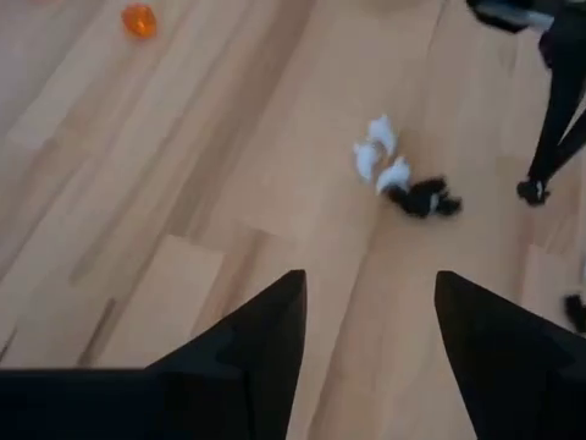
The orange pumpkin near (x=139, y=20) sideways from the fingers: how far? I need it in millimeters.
165 mm left
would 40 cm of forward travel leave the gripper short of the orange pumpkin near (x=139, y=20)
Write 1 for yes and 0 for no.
0
